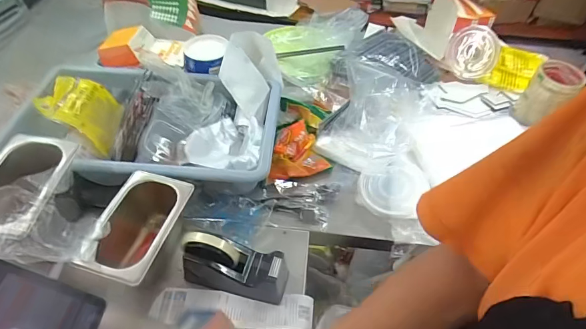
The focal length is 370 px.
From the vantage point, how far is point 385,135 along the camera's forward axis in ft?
2.519

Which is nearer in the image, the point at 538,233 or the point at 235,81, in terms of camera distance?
the point at 538,233

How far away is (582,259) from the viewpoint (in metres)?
0.208

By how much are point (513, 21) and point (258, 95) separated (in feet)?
6.707

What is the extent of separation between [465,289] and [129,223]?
1.828ft

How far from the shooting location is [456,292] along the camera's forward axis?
1.156 ft

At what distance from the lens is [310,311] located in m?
0.577

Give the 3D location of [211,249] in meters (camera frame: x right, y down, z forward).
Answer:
(-0.121, 0.126, 0.551)

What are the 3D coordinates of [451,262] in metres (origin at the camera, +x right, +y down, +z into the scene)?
(0.149, 0.092, 0.352)

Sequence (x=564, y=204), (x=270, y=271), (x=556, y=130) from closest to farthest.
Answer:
(x=564, y=204) < (x=556, y=130) < (x=270, y=271)

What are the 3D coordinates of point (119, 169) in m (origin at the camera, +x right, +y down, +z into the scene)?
(-0.296, 0.008, 0.637)

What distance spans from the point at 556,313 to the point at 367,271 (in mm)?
909

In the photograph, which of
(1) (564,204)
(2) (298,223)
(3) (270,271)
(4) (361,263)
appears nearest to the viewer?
(1) (564,204)

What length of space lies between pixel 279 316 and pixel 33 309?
0.325m

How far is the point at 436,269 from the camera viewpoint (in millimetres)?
356

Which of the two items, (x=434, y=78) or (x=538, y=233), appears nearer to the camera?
(x=538, y=233)

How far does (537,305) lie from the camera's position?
0.741ft

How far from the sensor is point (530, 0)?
6.913ft

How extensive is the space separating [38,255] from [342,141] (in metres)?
0.537

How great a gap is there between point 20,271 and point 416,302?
465 millimetres

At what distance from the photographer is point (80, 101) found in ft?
2.319

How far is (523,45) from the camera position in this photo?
220.4 centimetres

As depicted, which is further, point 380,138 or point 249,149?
point 380,138
